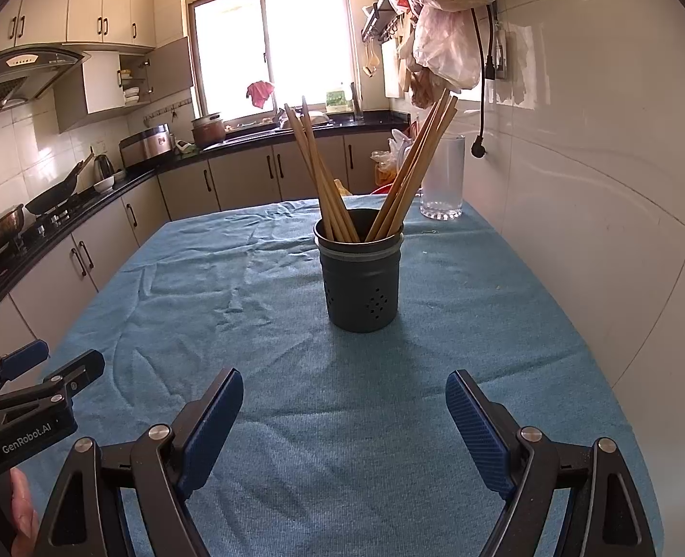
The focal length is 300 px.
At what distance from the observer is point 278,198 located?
154.3 cm

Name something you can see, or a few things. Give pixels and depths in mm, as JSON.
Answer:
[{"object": "holder", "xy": [359, 282], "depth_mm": 255}]

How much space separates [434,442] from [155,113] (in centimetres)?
245.9

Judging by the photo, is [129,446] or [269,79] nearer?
[129,446]

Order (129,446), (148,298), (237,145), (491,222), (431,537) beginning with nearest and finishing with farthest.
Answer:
(129,446)
(431,537)
(148,298)
(491,222)
(237,145)

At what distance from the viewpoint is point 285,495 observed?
158 millimetres

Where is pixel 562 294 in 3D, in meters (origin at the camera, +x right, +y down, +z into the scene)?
(0.387, 0.023, 0.416)

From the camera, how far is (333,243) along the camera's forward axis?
239 mm

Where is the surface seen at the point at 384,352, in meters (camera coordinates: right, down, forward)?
(0.039, 0.068, 0.265)

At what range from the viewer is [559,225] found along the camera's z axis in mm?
405

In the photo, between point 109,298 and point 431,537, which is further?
point 109,298

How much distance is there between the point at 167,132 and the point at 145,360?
172.2 cm

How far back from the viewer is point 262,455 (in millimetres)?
185

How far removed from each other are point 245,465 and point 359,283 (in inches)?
6.94

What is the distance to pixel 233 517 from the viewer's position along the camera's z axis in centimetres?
14.1

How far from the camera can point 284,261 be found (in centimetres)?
41.8

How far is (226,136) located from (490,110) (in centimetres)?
176.2

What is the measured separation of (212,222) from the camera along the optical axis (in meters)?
0.591
